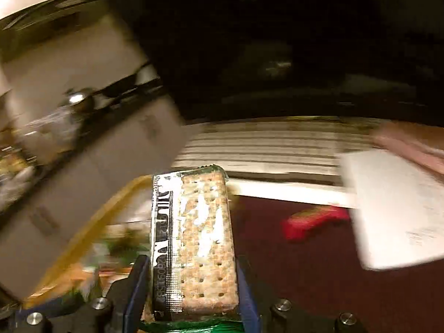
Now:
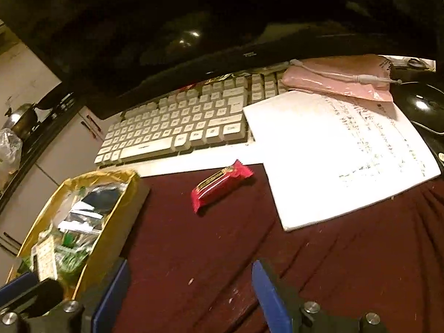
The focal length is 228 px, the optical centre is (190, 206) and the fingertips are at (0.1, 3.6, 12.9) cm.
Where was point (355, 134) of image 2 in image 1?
[424, 199]
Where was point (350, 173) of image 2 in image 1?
[417, 232]
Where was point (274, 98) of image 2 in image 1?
[366, 153]
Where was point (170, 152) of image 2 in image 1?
[263, 177]
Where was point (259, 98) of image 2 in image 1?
[348, 147]
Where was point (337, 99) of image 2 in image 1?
[413, 166]
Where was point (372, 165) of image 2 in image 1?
[433, 228]
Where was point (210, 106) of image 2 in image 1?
[302, 143]
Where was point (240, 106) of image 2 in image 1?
[330, 150]
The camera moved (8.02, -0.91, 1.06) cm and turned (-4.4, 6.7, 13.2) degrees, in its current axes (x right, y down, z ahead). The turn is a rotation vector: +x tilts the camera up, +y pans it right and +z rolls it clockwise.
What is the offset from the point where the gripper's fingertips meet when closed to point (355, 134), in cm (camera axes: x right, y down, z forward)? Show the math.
Match in image 1: (424, 199)
Lens distortion: too large to triangulate
Estimated depth ~ 17.5 cm
Right of the camera ~ 16.5 cm
Down from the camera ~ -7.2 cm
Offset = (right, down, depth) - fingertips = (16.5, -7.2, 17.5) - (0.1, 3.6, 12.9) = (16.4, -10.8, 4.6) cm
Would closing now pinch that exact spot? no
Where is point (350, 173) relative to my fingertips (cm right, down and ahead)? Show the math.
Match in image 1: (417, 232)
Lens distortion: too large to triangulate
Estimated depth ~ 16.9 cm
Right of the camera ~ 14.7 cm
Down from the camera ~ -3.0 cm
Offset = (right, down, depth) - fingertips = (14.7, -3.0, 16.9) - (0.1, 3.6, 12.9) = (14.6, -6.6, 4.0) cm
Would closing now pinch that exact spot? no
